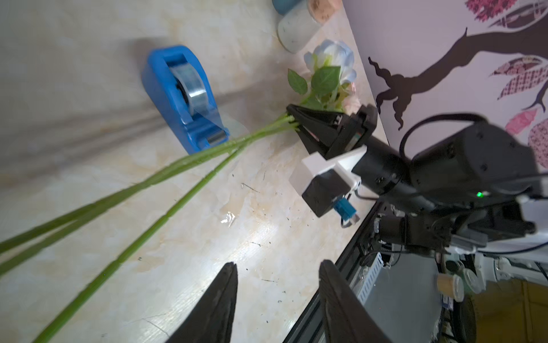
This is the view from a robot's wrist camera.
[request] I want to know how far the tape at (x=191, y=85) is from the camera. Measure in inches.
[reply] 8.0
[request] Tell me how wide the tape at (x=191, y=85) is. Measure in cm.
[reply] 2.4
